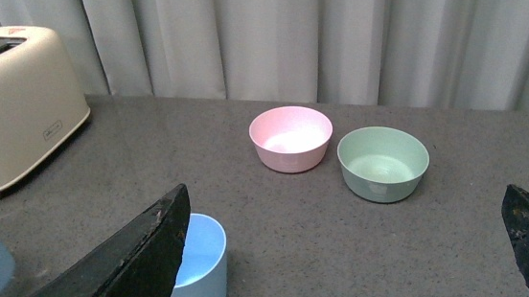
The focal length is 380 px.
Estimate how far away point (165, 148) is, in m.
0.586
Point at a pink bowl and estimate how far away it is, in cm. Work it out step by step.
Location: (290, 135)
Edges: (251, 139), (329, 139)
Size in the image = 329 − 251 = 78 px
Physical size ≈ 11.3 cm
Distance from the camera = focal length × physical size / size in the image = 380 × 11.3 / 78 = 55.1 cm
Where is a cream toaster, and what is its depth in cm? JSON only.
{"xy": [43, 106], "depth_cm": 54.0}
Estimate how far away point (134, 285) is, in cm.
7.4
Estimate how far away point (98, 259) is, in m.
0.071
